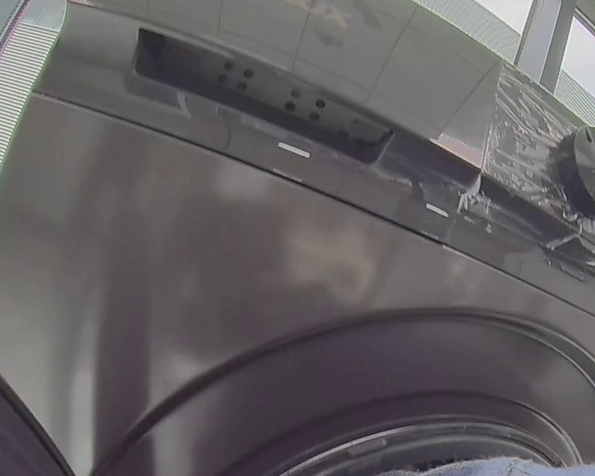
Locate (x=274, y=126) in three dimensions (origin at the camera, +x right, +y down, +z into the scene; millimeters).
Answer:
(-11, -49, 164)

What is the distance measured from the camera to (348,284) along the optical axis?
0.168m

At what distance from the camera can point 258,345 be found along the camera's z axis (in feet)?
0.540

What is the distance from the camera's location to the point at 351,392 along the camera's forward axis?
17.4cm

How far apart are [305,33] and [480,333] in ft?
0.578

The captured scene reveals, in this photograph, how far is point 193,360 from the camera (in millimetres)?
162

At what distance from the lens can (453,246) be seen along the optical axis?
0.560 ft

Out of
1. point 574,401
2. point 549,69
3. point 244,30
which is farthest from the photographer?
point 549,69

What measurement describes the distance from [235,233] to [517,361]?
17.5 centimetres

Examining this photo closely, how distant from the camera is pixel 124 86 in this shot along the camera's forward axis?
159 mm

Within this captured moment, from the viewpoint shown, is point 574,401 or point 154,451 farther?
point 574,401

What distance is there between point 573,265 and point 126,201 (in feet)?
0.784

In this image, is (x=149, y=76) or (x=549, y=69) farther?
(x=549, y=69)

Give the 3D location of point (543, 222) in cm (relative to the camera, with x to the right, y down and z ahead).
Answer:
(13.2, -1.3, 17.1)

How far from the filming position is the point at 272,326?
16.5cm

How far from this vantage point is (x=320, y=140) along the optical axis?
0.165 metres

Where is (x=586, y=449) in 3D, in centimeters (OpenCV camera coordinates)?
(21.5, 16.1, 18.9)

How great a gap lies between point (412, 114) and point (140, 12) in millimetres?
129

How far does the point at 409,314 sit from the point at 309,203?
2.87 inches

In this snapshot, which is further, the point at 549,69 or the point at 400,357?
the point at 549,69

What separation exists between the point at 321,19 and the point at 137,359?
17.4cm

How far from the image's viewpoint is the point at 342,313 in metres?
0.168

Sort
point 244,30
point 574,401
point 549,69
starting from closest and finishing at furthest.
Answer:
point 244,30 < point 574,401 < point 549,69
